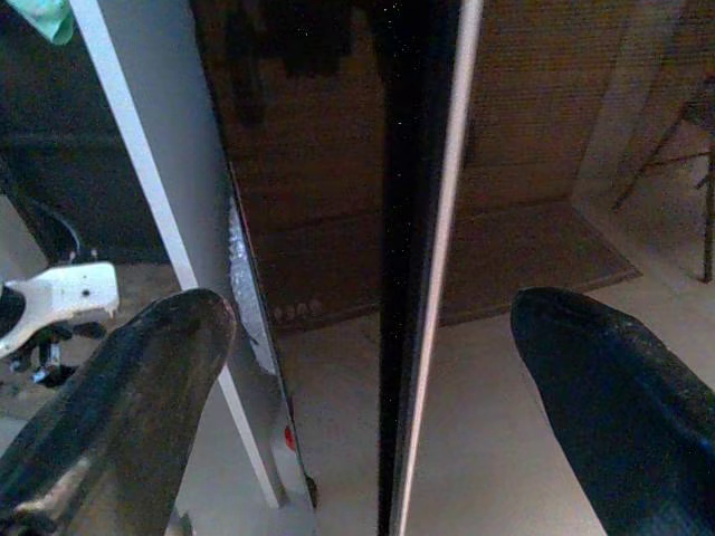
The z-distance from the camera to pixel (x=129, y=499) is 6.1 centimeters.
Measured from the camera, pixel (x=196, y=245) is 44.3 centimeters away.
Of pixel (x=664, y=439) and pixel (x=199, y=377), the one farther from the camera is pixel (x=199, y=377).
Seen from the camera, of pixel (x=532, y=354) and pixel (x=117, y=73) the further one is pixel (x=117, y=73).
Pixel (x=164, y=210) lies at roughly 39.5 centimeters from the camera.
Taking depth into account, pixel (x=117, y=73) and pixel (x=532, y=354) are 34.8 centimeters apart.
